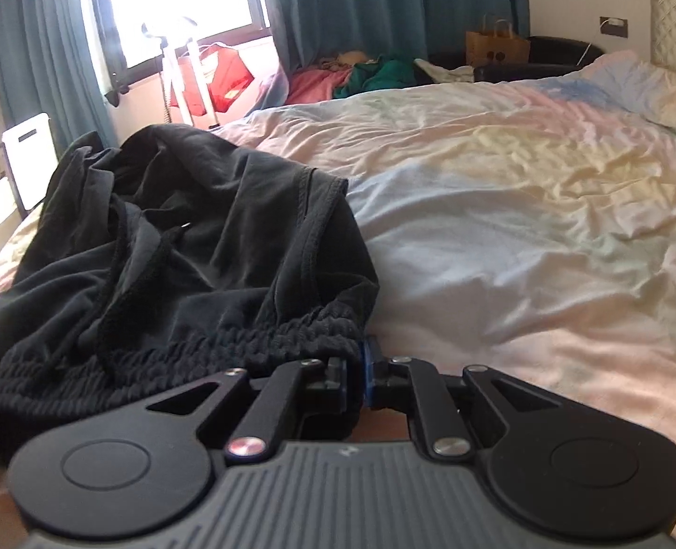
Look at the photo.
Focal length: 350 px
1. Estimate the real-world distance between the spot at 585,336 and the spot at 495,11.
1.99m
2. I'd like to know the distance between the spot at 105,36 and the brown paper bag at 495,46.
2.09m
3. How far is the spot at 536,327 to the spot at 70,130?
2.18m
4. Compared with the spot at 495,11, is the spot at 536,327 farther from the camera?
nope
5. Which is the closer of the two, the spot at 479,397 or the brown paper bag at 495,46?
the spot at 479,397
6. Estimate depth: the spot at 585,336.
0.18m
